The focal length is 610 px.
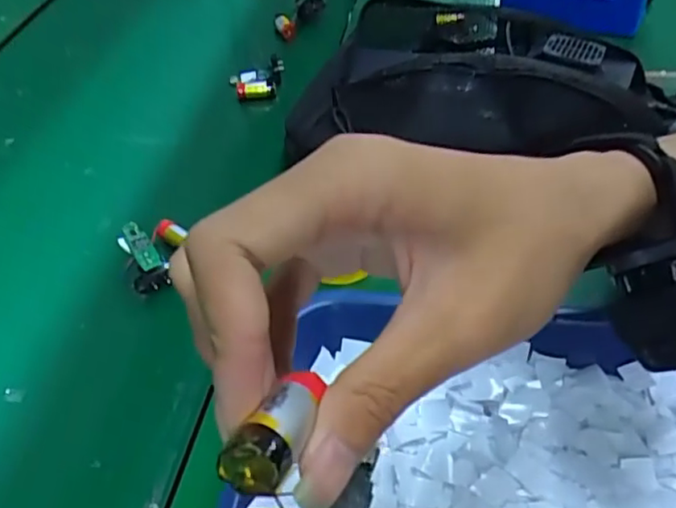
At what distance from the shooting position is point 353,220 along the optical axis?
0.151m

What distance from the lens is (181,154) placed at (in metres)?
0.581

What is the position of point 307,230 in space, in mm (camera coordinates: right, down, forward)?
(-8, -6, 149)

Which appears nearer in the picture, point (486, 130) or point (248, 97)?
point (486, 130)

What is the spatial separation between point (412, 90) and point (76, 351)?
30.6cm

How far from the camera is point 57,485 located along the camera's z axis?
33.0 centimetres

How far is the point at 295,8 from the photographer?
67.1 cm

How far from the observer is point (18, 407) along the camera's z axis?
36.9 cm

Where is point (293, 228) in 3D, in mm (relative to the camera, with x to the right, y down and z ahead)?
(-11, -6, 148)

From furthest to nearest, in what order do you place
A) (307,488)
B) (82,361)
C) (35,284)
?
1. (35,284)
2. (82,361)
3. (307,488)

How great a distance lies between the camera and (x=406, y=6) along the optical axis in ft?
1.632

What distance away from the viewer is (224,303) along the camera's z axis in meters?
0.142

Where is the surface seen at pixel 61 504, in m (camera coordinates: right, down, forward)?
(-0.150, 0.136, 0.322)

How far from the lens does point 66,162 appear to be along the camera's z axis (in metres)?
0.539

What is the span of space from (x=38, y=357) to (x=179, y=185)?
23.3 cm

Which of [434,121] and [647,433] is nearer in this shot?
[647,433]

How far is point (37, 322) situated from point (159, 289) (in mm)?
90

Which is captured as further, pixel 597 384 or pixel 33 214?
pixel 33 214

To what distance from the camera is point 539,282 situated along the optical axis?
167mm

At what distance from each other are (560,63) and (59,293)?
39.5cm

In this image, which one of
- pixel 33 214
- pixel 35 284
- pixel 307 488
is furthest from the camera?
pixel 33 214

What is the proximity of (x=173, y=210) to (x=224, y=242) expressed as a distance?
442 millimetres

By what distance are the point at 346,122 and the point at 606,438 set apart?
0.284 metres
